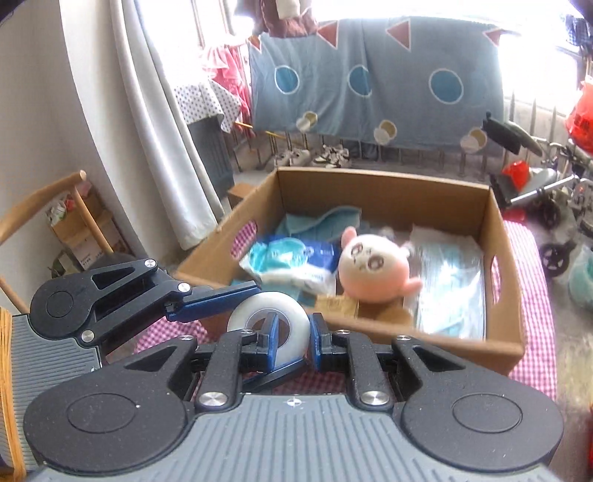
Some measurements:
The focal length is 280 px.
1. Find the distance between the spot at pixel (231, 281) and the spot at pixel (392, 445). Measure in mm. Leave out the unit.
365
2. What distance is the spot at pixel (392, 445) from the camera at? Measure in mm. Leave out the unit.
43
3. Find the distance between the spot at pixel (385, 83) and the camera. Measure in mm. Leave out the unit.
1320
